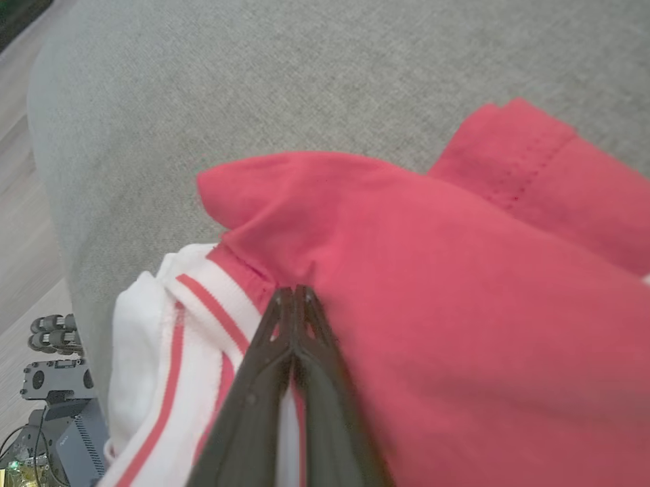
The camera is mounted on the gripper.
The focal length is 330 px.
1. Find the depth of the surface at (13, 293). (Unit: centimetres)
about 73.6cm
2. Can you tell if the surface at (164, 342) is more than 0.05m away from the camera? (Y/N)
Y
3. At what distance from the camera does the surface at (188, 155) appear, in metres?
about 0.160m
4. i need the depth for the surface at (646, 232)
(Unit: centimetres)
about 7.6cm
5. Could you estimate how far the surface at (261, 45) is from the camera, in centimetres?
about 16.6cm
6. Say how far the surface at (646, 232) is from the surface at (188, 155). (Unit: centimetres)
about 16.4cm
